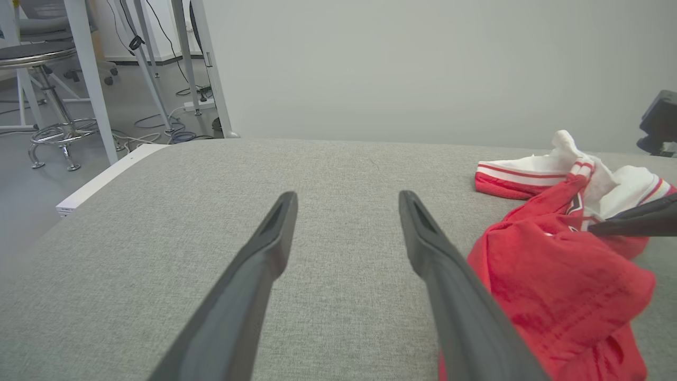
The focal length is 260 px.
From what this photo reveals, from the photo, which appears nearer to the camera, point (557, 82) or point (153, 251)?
point (153, 251)

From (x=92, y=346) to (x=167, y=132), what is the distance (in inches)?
55.33

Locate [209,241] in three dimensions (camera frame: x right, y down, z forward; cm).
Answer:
(-12.8, 6.0, 25.8)

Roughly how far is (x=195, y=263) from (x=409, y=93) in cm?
57.5

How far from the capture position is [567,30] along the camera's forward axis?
0.505m

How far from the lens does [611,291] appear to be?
12.4 centimetres

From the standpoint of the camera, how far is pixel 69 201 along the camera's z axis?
607mm

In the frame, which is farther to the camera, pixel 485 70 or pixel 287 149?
pixel 485 70

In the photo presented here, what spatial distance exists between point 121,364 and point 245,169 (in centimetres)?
24.6

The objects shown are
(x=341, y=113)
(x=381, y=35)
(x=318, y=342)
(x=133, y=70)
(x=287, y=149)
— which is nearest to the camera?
(x=318, y=342)

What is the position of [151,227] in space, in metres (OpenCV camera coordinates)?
(-0.203, 0.050, 0.278)

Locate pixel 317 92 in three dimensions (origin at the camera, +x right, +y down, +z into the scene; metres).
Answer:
(-0.051, -0.228, 0.655)

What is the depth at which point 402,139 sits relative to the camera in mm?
699

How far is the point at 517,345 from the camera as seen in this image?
2.06 inches

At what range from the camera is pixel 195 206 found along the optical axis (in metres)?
0.303

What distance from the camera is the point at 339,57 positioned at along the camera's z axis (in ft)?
1.967

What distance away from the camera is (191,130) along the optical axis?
4.460 feet

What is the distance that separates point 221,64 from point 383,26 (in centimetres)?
40.4

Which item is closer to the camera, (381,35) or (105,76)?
(381,35)

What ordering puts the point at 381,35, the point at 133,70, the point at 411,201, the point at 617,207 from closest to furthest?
the point at 411,201 → the point at 617,207 → the point at 381,35 → the point at 133,70

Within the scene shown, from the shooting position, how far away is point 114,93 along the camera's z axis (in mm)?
1882

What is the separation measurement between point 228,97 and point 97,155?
0.870 m

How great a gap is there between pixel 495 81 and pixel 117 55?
3.389 metres
